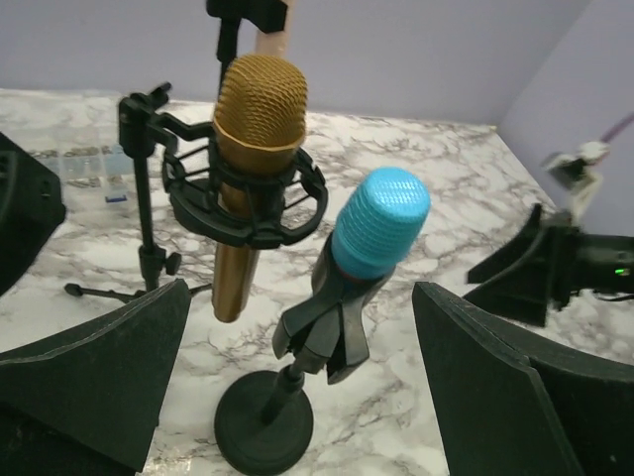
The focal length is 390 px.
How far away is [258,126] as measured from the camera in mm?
186

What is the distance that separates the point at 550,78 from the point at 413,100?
0.338 m

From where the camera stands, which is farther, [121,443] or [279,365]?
[279,365]

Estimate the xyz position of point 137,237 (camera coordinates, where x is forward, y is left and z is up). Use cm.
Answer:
(53.2, 25.1, 0.7)

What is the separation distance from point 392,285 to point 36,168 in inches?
20.02

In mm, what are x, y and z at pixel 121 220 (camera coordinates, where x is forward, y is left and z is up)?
(541, 278, 31)

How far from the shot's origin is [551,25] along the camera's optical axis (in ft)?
2.800

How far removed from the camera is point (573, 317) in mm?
677

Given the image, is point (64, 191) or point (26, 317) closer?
point (26, 317)

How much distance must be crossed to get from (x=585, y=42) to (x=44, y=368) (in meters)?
1.107

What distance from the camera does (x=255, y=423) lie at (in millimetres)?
412

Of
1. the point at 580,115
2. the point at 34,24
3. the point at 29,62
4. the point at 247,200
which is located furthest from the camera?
the point at 580,115

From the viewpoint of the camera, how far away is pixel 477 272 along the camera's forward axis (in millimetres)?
473

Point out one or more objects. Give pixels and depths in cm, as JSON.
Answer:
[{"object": "gold microphone", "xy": [257, 129], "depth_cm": 18.6}, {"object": "blue microphone", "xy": [381, 223], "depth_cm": 19.2}]

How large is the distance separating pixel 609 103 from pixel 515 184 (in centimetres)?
24.0

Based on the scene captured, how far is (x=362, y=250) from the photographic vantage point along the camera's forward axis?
208 mm

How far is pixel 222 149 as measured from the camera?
0.655 ft

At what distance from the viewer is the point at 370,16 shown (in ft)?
2.377
